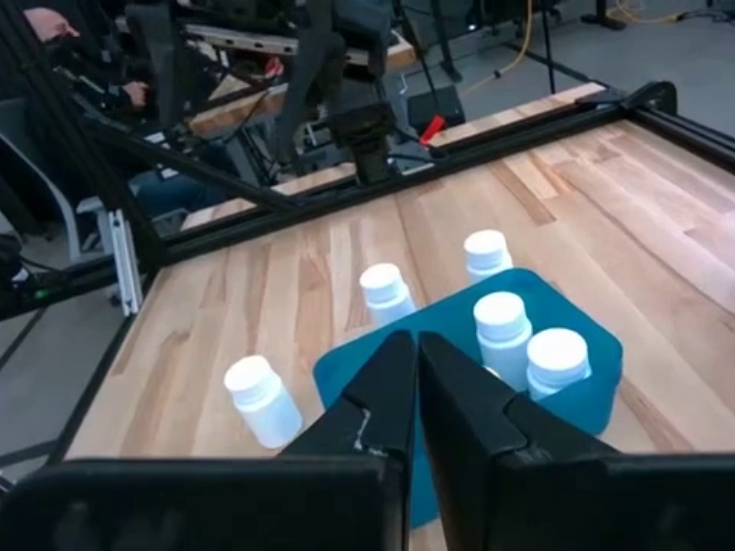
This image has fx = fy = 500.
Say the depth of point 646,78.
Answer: 293.3 centimeters
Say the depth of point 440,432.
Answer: 8.5 centimeters
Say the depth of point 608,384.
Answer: 30.0 centimeters
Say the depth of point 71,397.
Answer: 206.6 centimeters
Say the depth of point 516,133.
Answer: 74.0 centimeters
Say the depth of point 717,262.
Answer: 42.2 centimeters
